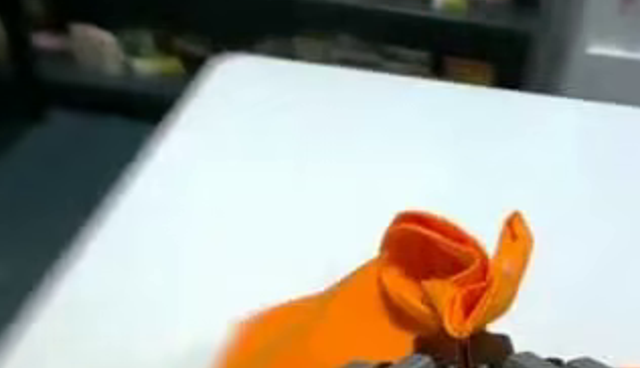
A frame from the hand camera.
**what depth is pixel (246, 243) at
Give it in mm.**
about 440 mm

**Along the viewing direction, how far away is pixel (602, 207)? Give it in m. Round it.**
about 0.48 m

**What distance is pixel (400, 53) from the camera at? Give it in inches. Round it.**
about 76 in

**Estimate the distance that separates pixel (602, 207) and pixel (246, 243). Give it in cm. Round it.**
about 26 cm

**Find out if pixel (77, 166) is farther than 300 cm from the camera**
nope

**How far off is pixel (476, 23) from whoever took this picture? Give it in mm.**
about 1621 mm

